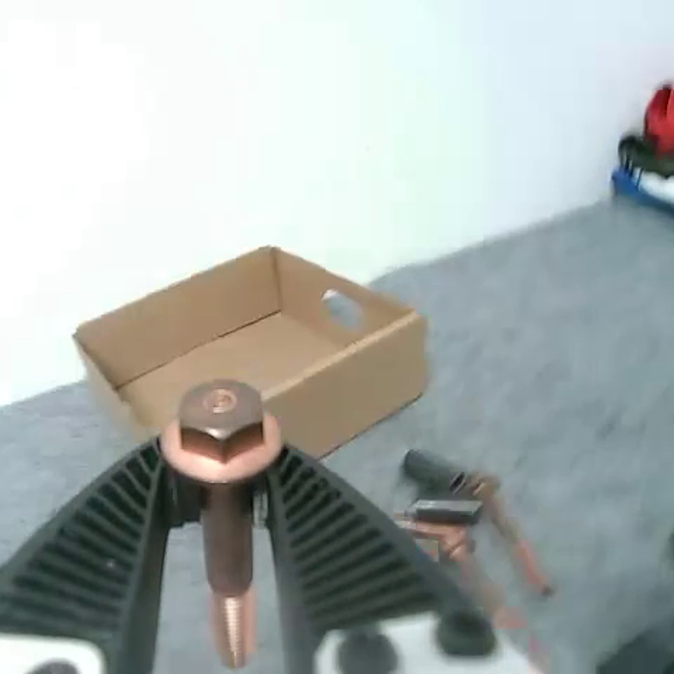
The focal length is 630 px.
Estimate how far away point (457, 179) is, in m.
0.607
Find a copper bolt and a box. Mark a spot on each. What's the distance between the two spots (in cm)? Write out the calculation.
Copper bolt: at (485, 485), depth ~ 35.9 cm
Box: at (268, 333), depth ~ 55.7 cm
Difference in the image plane ~ 14.7 cm
Depth difference = 55.7 - 35.9 = 19.8 cm
Straight-line distance = sqrt(difference in the image plane**2 + depth difference**2) = sqrt(14.7**2 + 19.8**2) = 24.7 cm
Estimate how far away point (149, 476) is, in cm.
11.3
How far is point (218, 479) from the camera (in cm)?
11.3
